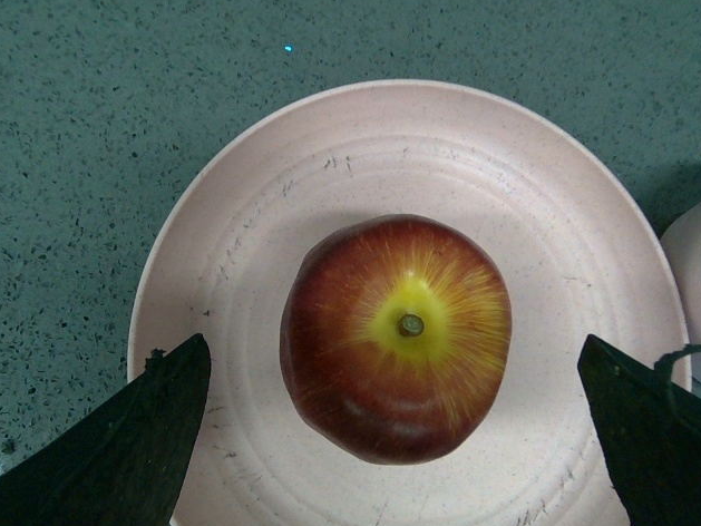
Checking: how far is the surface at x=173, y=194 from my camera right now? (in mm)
I'd estimate 200 mm.
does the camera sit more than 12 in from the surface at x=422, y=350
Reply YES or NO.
NO.
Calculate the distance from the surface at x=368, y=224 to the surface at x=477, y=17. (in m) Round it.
About 0.18 m, straight-line.
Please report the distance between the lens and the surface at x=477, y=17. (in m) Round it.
It's 0.25 m away.
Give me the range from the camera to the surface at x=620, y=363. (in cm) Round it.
The camera is 9 cm from the surface at x=620, y=363.
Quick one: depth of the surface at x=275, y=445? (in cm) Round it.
18 cm.
